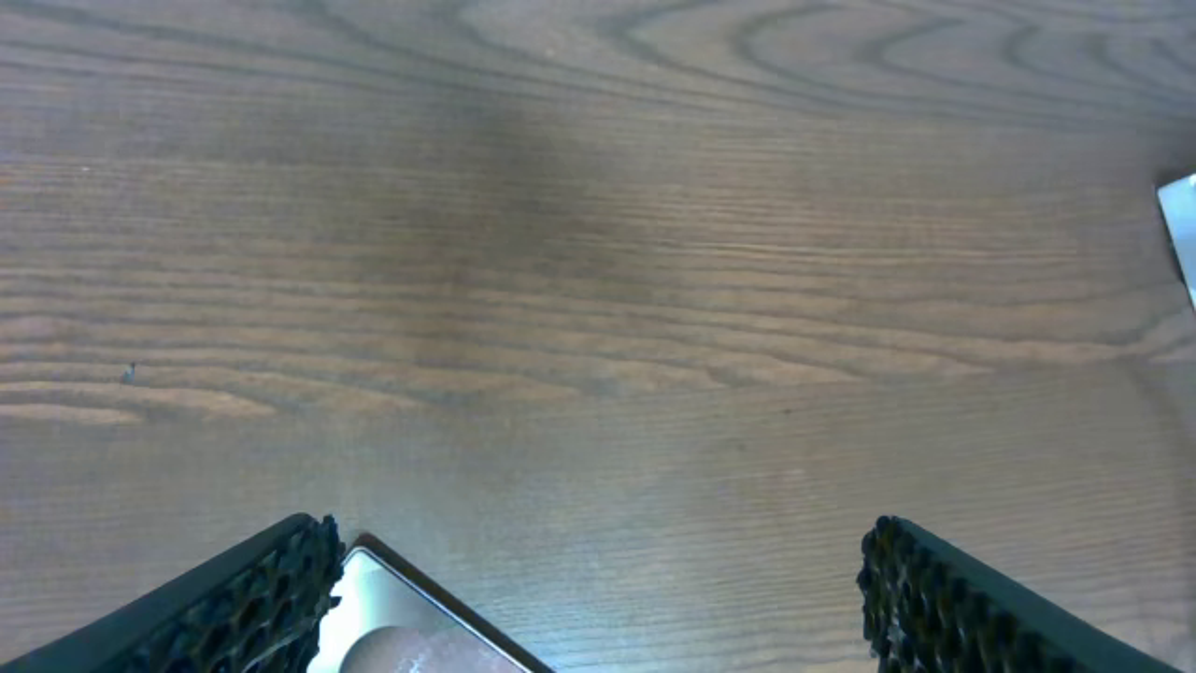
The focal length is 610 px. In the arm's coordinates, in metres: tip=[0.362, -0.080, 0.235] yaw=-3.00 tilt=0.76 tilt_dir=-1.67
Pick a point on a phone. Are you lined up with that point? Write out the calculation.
Phone: pixel (397, 627)
Going straight down, the gripper lands at: (496, 520)
Error right in the picture ≈ -0.045 m
Error up in the picture ≈ -0.051 m
Picture right, in the arm's axes = (cos(yaw), sin(yaw)) = (cos(-3.00), sin(-3.00)) = (-0.990, -0.141)
Picture up, in the arm's axes = (-sin(yaw), cos(yaw)) = (0.141, -0.990)
Move = error right * picture right + error up * picture up = -0.045 * (-0.990, -0.141) + (-0.051) * (0.141, -0.990) = (0.037, 0.057) m
New position = tip + move = (0.362, -0.080) + (0.037, 0.057) = (0.399, -0.023) m
Distance to move = sqrt(0.037^2 + 0.057^2) = 0.068 m
Lined up (within 0.02 m)? 0.068 >= 0.02, so no
